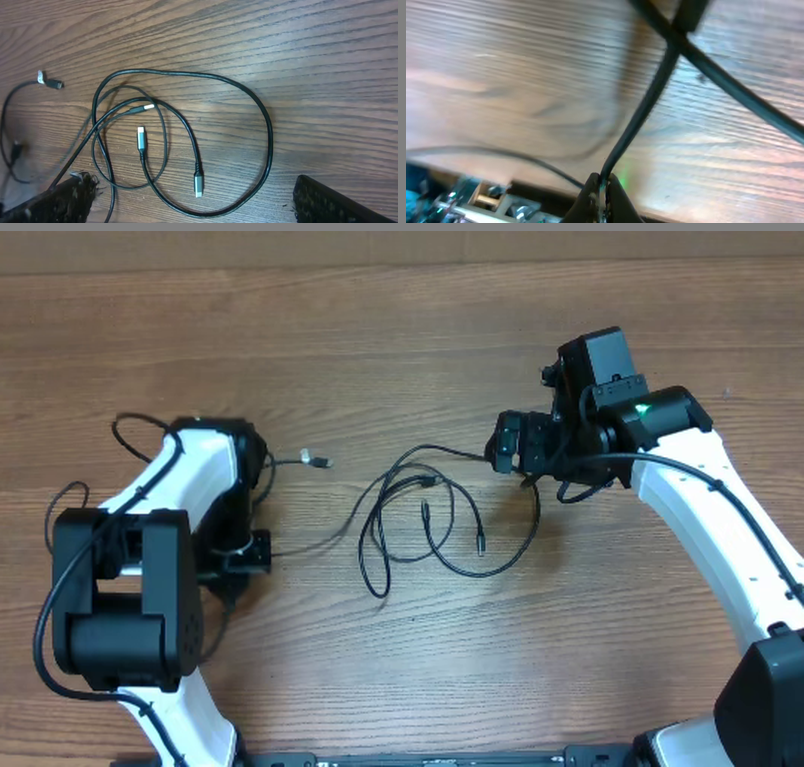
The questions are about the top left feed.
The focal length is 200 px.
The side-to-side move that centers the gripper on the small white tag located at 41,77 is 23 cm to the left.
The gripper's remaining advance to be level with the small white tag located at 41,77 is 22 cm.
